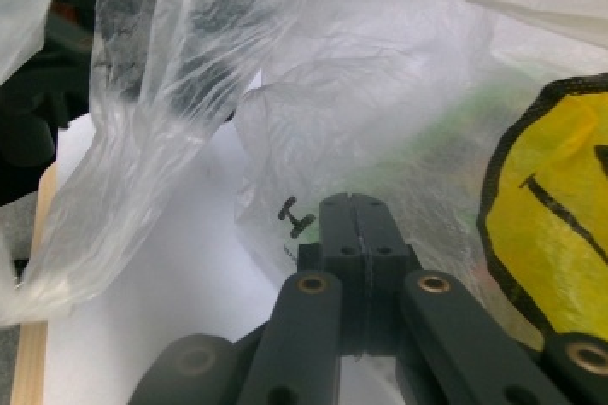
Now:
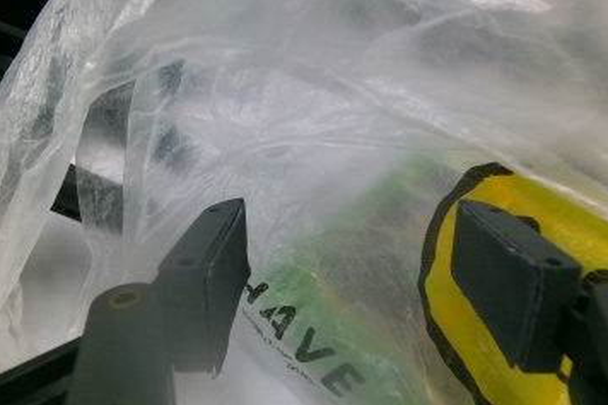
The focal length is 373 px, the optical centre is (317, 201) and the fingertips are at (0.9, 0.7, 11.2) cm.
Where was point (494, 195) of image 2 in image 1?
[574, 119]
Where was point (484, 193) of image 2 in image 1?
[561, 117]
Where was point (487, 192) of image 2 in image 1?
[566, 114]
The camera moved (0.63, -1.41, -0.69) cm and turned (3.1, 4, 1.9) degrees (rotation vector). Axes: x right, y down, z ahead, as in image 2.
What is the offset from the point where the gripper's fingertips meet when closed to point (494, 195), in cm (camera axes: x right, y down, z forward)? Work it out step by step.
In image 1: (574, 119)
Lens distortion: small
Corrected for the turn = (574, 119) rotated by (-3.1, -4, -1.9) degrees = (533, 135)
Shift in y = 135 - 195 = -60 px
Pixels from centre = 135 - 201 = -66 px
Depth = (focal length * move down - pixels from centre * move ahead) / shift = (373 * (-1.41) - (-66) * (-0.69)) / (-60) = (-525.93 - 45.54) / (-60) = -571.47 / (-60) = 9.5 cm
Right of the camera = (x - centre x) * depth / focal length = (494 - 317) * 9.5 / 373 = 4.5 cm
Down from the camera = (y - centre y) * depth / focal length = (195 - 201) * 9.5 / 373 = -0.2 cm
From the fingertips = (right, down, depth) - fingertips = (4.5, -0.2, 9.5) - (0.9, 0.7, 11.2) = (3.6, -0.9, -1.7) cm
Between the fingers? maybe
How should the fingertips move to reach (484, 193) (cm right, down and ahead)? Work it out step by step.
In image 1: (561, 117)
Lens distortion: small
Corrected for the turn = (561, 117) rotated by (-3.1, -4, -1.9) degrees = (521, 134)
Shift in y = 134 - 193 = -59 px
Pixels from centre = 134 - 201 = -67 px
Depth = (focal length * move down - pixels from centre * move ahead) / shift = (373 * (-1.41) - (-67) * (-0.69)) / (-59) = (-525.93 - 46.23) / (-59) = -572.16 / (-59) = 9.7 cm
Right of the camera = (x - centre x) * depth / focal length = (484 - 317) * 9.7 / 373 = 4.3 cm
Down from the camera = (y - centre y) * depth / focal length = (193 - 201) * 9.7 / 373 = -0.2 cm
From the fingertips = (right, down, depth) - fingertips = (4.3, -0.2, 9.7) - (0.9, 0.7, 11.2) = (3.4, -0.9, -1.5) cm
Between the fingers? maybe
